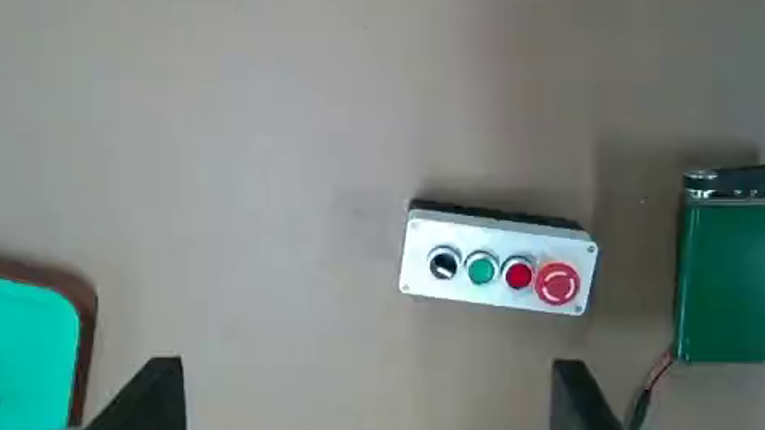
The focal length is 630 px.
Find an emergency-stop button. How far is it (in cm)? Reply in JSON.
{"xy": [558, 282], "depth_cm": 54.0}
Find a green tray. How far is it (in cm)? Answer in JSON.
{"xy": [10, 330], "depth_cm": 63.5}
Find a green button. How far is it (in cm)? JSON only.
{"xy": [479, 271], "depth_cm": 54.7}
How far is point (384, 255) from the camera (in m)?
0.626
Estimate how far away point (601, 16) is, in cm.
57.6
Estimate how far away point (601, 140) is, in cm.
60.0
